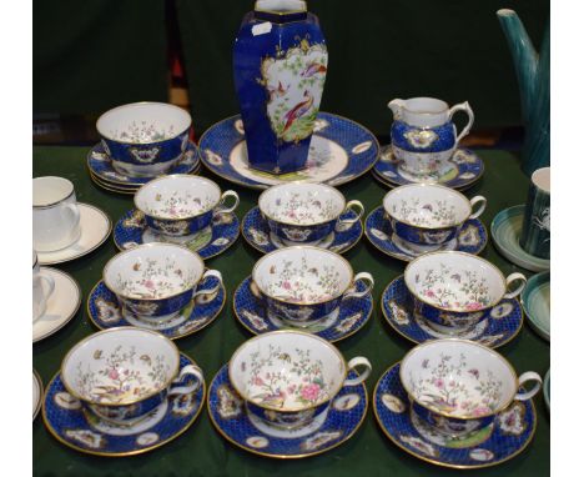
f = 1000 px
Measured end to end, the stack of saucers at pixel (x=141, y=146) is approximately 128 mm.
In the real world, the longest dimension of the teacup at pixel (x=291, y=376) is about 128 mm.
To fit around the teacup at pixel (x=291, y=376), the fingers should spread 89 mm.
